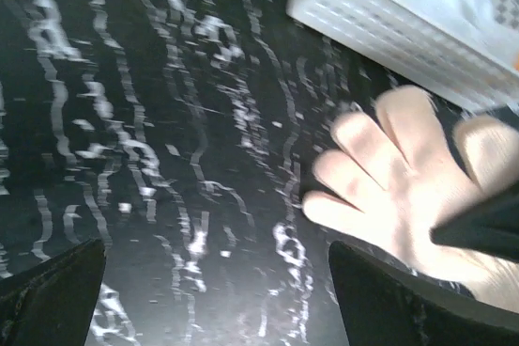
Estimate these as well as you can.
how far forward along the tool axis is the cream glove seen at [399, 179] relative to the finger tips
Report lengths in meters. Approx. 0.117m.
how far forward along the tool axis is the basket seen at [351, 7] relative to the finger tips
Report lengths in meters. Approx. 0.244m.
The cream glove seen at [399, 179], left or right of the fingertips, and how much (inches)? From here, 5.6in right.
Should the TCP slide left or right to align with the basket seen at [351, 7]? right
